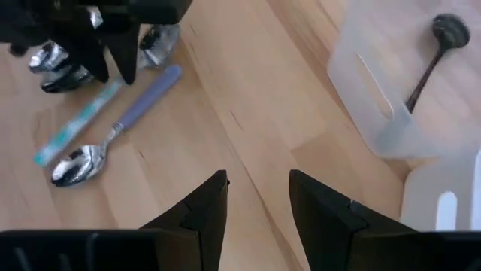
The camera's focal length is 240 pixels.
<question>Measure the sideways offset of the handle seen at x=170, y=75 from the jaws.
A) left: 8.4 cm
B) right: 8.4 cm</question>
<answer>A)</answer>
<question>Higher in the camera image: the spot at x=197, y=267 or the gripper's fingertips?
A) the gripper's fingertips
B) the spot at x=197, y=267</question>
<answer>A)</answer>
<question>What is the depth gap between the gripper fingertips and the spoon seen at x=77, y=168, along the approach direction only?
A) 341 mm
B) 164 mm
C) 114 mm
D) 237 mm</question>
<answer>C)</answer>
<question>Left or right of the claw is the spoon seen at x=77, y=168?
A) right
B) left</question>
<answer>B)</answer>
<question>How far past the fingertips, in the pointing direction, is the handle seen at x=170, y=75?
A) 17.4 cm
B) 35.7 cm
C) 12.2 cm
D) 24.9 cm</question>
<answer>A)</answer>
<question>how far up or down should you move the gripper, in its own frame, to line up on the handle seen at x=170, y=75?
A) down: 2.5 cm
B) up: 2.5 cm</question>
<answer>B)</answer>
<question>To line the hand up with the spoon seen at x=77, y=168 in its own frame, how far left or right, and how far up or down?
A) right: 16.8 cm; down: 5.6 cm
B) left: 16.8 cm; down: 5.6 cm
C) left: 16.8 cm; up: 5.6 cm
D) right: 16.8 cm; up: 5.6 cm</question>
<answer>B)</answer>
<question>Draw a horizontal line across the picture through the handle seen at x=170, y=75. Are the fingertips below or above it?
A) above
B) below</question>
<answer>B)</answer>
